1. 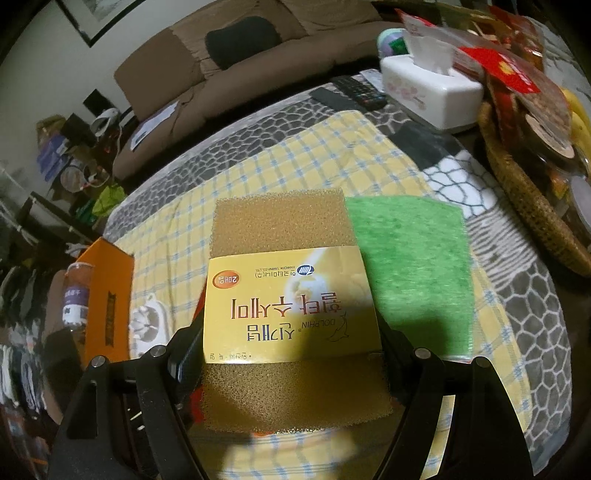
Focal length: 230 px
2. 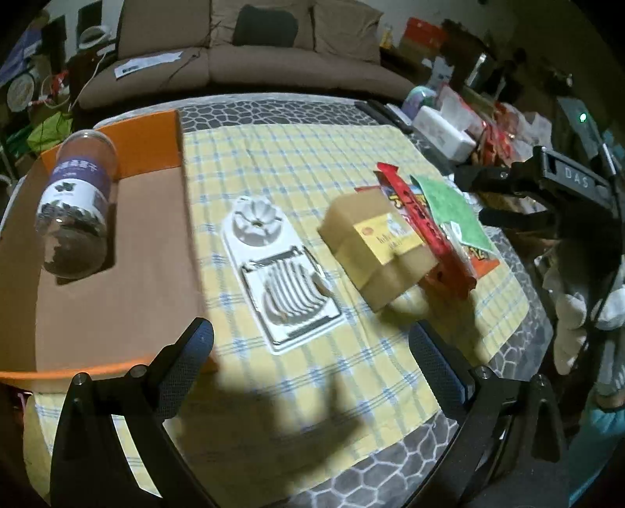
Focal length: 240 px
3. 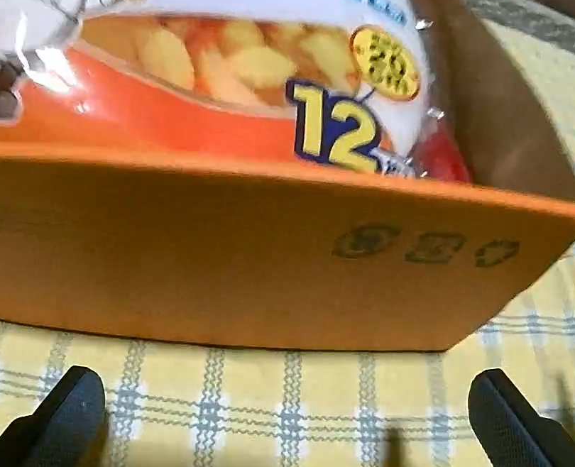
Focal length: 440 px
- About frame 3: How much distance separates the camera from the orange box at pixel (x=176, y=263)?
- 111 millimetres
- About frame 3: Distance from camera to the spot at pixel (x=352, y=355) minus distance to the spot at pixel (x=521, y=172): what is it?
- 25 millimetres
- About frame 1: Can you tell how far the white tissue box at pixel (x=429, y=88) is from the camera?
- 222 millimetres
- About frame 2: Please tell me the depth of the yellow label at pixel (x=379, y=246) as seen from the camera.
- 228 millimetres
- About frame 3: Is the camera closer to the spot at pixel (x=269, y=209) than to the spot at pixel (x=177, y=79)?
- yes
